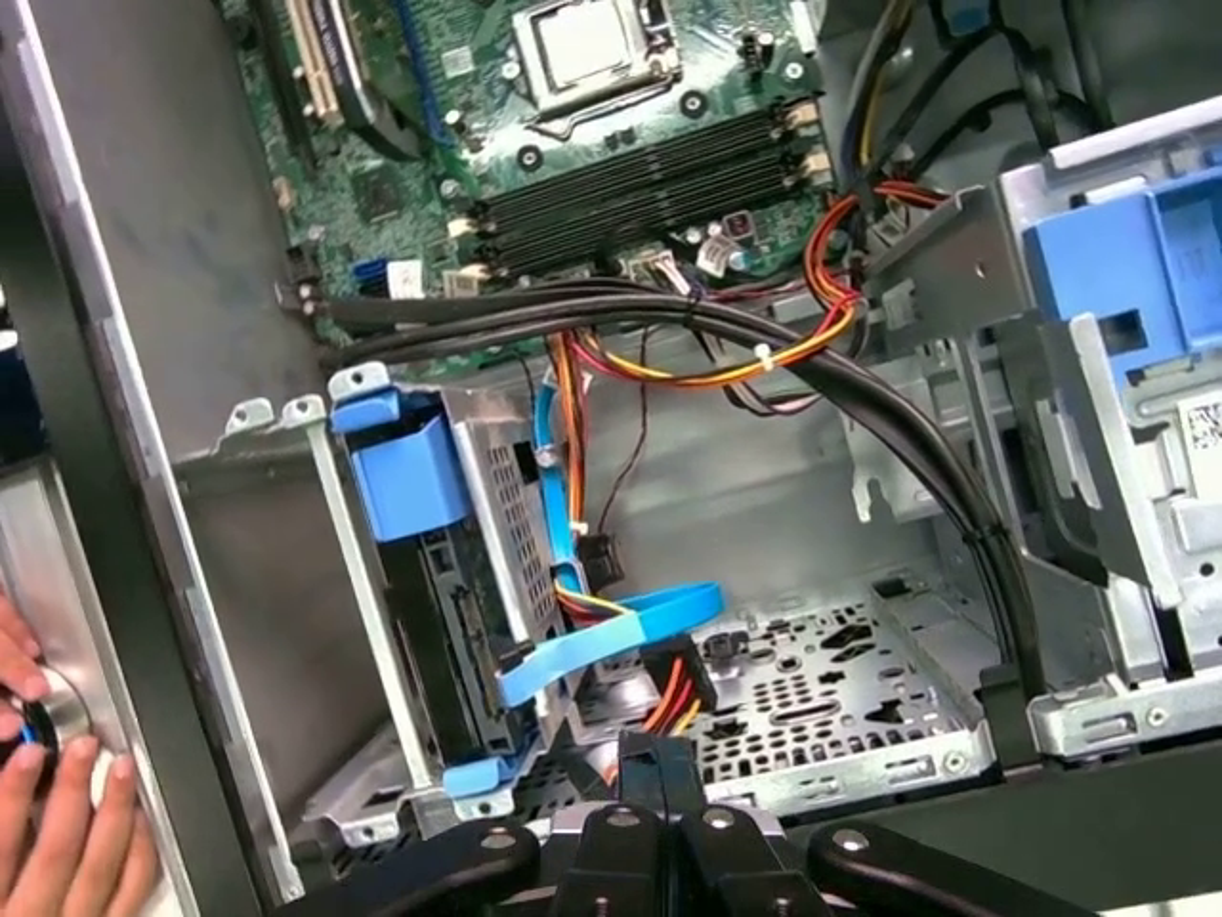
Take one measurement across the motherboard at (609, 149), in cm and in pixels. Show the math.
Real size ≈ 25.4 cm
Edge pixels: (266, 149), (825, 149)
Apparent size = 825 - 266 = 559 px
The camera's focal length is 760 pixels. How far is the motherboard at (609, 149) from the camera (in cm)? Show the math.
Depth = focal length * real size / apparent size = 760 * 25.4 / 559 = 34.5 cm
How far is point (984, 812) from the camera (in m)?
0.180
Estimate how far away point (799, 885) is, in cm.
9.1
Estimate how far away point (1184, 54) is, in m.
0.301
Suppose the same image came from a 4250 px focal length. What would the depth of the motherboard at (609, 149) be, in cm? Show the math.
Depth = focal length * real size / apparent size = 4250 * 25.4 / 559 = 193.1 cm
